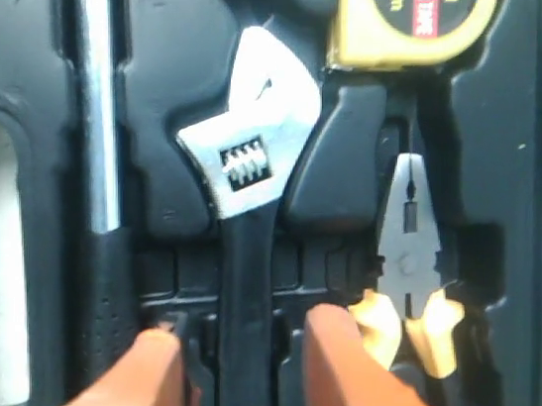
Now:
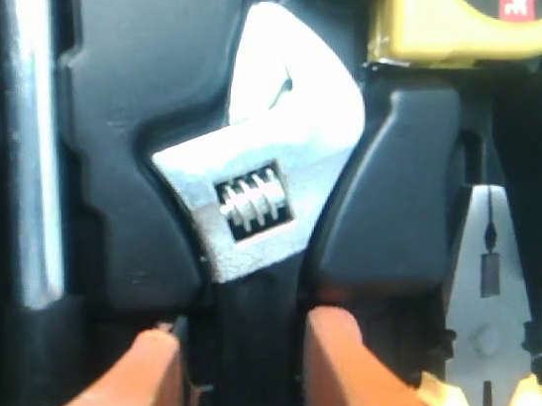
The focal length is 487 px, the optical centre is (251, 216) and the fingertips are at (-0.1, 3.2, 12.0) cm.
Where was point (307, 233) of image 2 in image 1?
[282, 186]
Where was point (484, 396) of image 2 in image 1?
[405, 304]
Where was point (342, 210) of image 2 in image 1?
[305, 170]
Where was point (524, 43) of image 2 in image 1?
[430, 53]
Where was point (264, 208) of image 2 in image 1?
[252, 168]
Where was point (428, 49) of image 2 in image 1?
[363, 58]
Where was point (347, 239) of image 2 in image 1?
[308, 190]
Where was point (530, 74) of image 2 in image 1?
[437, 75]
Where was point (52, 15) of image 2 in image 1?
[111, 38]
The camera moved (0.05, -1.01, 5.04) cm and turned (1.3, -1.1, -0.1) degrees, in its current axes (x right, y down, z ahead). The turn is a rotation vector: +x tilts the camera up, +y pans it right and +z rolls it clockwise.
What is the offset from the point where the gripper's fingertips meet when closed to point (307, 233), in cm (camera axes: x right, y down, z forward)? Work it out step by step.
In image 1: (282, 186)
Lens distortion: small
With the camera's turn undone = (282, 186) rotated by (-1.3, 1.1, 0.1) degrees = (291, 197)
Shift in y = 197 - 233 = -36 px
Pixels from centre = 197 - 216 = -19 px
Depth = (focal length · move down - pixels from centre · move ahead) / shift = (487 · (-1.01) - (-19) · 5.04) / (-36) = (-491.87 - (-95.76)) / (-36) = -396.11 / (-36) = 11.0 cm
Right of the camera = (x - centre x) · depth / focal length = (307 - 251) · 11.0 / 487 = 1.3 cm
Down from the camera = (y - centre y) · depth / focal length = (233 - 216) · 11.0 / 487 = 0.4 cm
Offset = (right, down, depth) - fingertips = (1.3, 0.4, 11.0) - (-0.1, 3.2, 12.0) = (1.4, -2.8, -1.0) cm
Between the fingers? no
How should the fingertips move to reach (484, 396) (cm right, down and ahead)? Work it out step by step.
In image 1: (405, 304)
Lens distortion: small
With the camera's turn undone = (405, 304) rotated by (-1.3, 1.1, 0.1) degrees = (416, 316)
Shift in y = 316 - 396 = -80 px
Pixels from centre = 316 - 216 = 100 px
Depth = (focal length · move down - pixels from centre · move ahead) / shift = (487 · (-1.01) - 100 · 5.04) / (-80) = (-491.87 - 504) / (-80) = -995.87 / (-80) = 12.4 cm
Right of the camera ≈ 5.8 cm
Down from the camera ≈ 4.5 cm
Offset = (right, down, depth) - fingertips = (5.8, 4.5, 12.4) - (-0.1, 3.2, 12.0) = (5.9, 1.3, 0.4) cm
Between the fingers? no
